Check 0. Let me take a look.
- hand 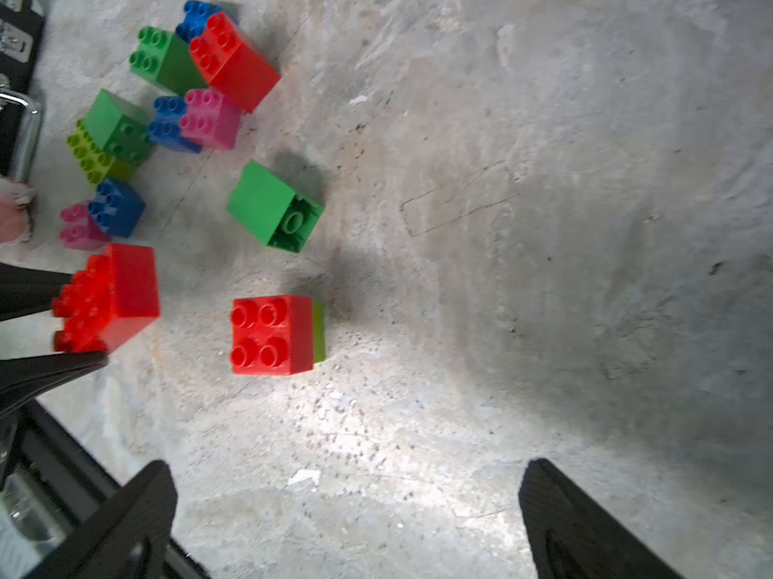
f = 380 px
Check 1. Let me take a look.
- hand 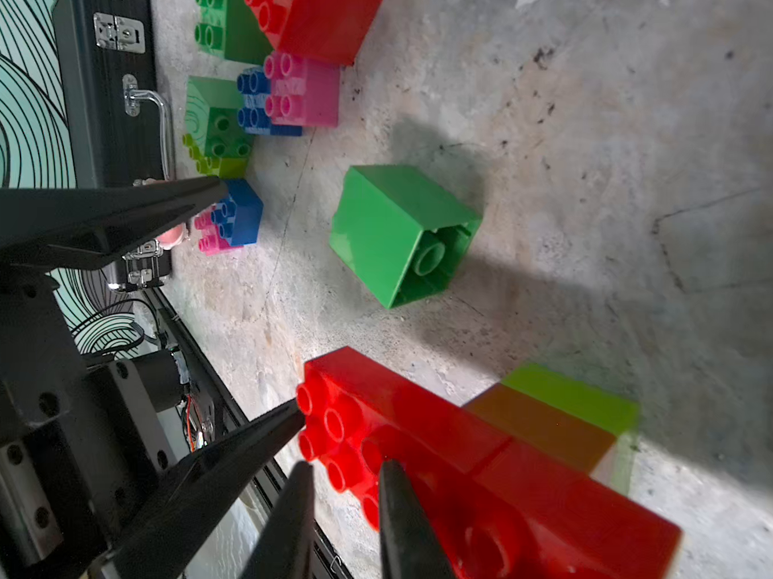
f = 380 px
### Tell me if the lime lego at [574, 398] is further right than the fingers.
Yes

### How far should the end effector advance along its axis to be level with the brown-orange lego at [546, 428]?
7 mm

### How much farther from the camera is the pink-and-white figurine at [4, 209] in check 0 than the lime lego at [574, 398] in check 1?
248 mm

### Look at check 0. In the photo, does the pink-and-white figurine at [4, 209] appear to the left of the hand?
Yes

